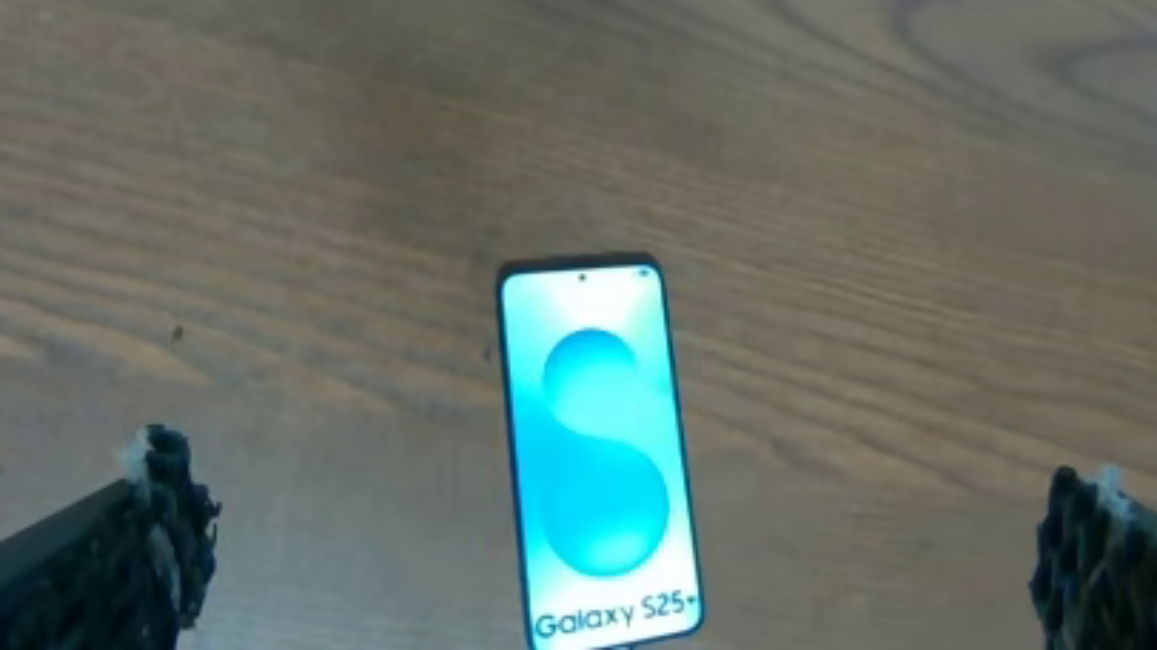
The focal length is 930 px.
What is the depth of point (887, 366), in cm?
45.3
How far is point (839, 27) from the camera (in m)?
0.496
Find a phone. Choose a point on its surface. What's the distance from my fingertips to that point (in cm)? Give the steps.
Where the fingertips would meet: pixel (622, 533), depth ≈ 9.5 cm
Phone: pixel (608, 545), depth ≈ 38.3 cm
Forward = object depth - fingertip depth = 38.3 - 9.5 = 28.8 cm
Right of the fingertips ≈ -0.9 cm
Down from the fingertips ≈ 10.7 cm
Straight-line distance = √(forward² + right² + down²) = √(28.8² + (-0.9)² + 10.7²) = 30.7 cm
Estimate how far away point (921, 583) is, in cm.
43.0
